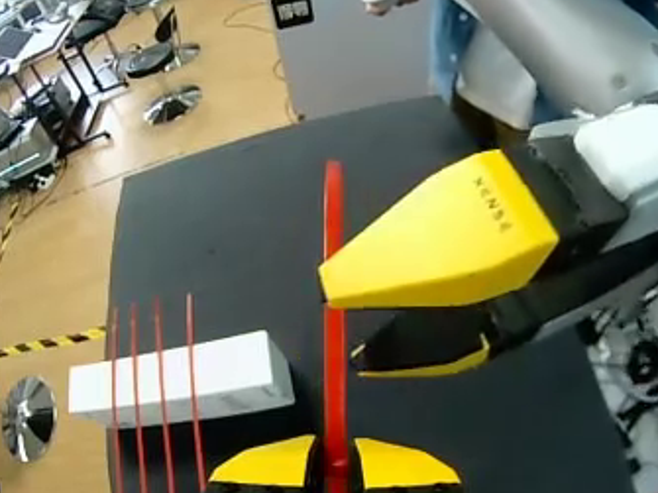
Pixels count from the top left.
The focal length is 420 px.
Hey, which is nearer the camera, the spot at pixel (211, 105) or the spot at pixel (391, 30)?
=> The spot at pixel (391, 30).
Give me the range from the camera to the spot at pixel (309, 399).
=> 1.7 ft.
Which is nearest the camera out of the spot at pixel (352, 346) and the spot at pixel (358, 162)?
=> That's the spot at pixel (352, 346).
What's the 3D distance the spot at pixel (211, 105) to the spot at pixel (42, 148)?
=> Looks like 3.7 ft.
